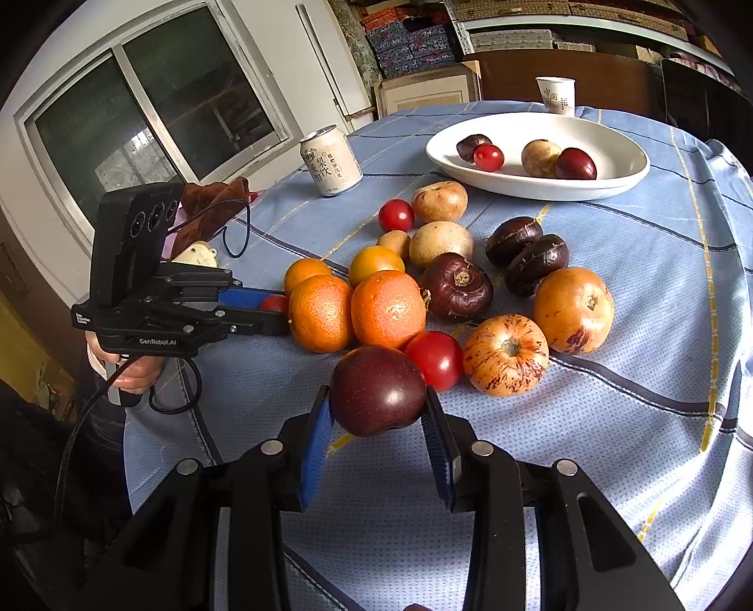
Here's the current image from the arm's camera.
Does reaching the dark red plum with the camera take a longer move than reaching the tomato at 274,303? no
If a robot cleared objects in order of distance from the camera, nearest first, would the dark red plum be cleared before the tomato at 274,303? yes
